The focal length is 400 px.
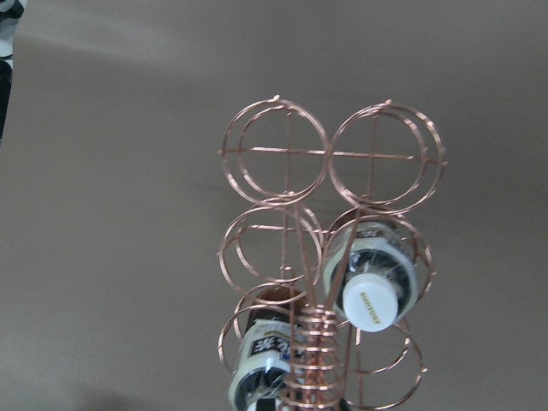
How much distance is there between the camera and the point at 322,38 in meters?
0.52

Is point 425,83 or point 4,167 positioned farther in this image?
point 4,167

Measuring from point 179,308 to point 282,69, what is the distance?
13.99 inches

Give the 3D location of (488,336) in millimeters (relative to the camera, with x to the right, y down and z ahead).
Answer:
(289, 174, 536)

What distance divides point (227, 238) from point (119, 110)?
0.748 feet

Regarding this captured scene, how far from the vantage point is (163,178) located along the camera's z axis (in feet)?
1.79

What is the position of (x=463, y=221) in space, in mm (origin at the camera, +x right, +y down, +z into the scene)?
(250, 18, 527)

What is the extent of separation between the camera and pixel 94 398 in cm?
57.2

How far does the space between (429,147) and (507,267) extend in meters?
0.19

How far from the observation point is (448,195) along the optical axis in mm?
526

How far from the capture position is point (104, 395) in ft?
1.87

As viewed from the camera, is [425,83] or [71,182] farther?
[71,182]

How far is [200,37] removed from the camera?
0.53 metres

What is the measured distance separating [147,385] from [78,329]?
0.418 ft

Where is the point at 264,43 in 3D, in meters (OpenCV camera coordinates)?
(-0.014, -0.217, 0.526)

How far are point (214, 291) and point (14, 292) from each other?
0.945ft

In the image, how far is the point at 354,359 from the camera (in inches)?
21.61

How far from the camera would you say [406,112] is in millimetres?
522

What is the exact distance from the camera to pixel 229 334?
1.825ft

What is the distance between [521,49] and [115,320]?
2.148ft

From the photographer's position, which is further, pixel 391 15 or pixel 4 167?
pixel 4 167
